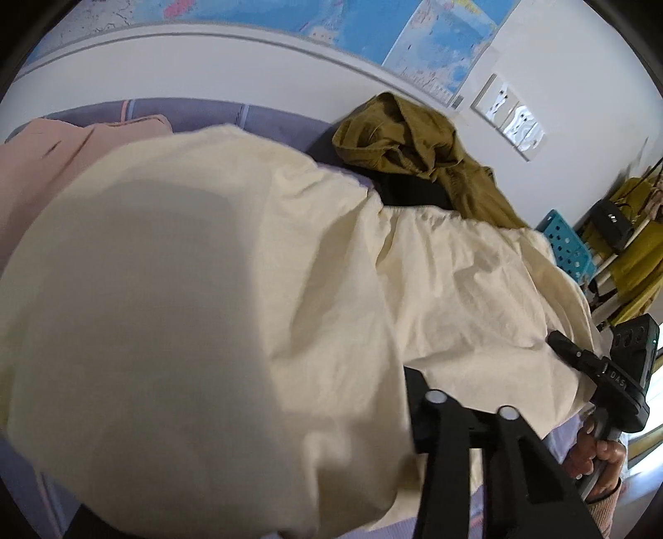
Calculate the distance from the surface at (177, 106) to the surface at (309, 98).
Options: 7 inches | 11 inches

7 inches

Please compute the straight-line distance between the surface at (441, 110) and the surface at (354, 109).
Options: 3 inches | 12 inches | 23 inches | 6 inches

6 inches

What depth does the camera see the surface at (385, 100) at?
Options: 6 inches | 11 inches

11 inches

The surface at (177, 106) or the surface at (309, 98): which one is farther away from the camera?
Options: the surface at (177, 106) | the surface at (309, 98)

the surface at (309, 98)

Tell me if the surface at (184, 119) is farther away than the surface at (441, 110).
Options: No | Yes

No

